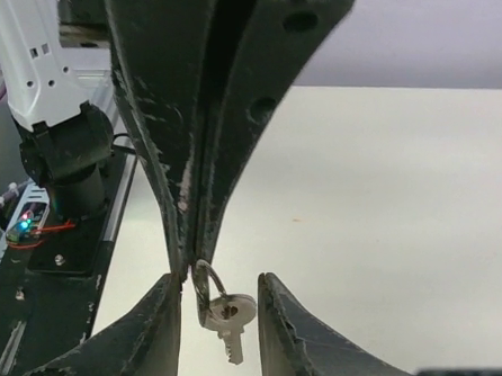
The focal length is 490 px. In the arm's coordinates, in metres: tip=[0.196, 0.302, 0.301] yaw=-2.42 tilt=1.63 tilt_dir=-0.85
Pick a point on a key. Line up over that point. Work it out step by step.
Key: pixel (231, 314)
Going straight down, the gripper lands at: (219, 321)
Error right in the image ≈ 0.004 m
Error up in the image ≈ 0.003 m
Image right, in the arm's axes = (cos(yaw), sin(yaw)) = (cos(-2.42), sin(-2.42)) = (-0.751, -0.661)
Image up, in the arm's axes = (-sin(yaw), cos(yaw)) = (0.661, -0.751)
Move = error right · image right + error up · image up = 0.004 · (-0.751, -0.661) + 0.003 · (0.661, -0.751) = (-0.001, -0.005) m
New position = tip + move = (0.196, 0.302) + (-0.001, -0.005) = (0.195, 0.297) m
Distance to move = √((-0.001)² + (-0.005)²) = 0.005 m
Lined up before the move (within 0.02 m)? 0.005 < 0.02, so yes
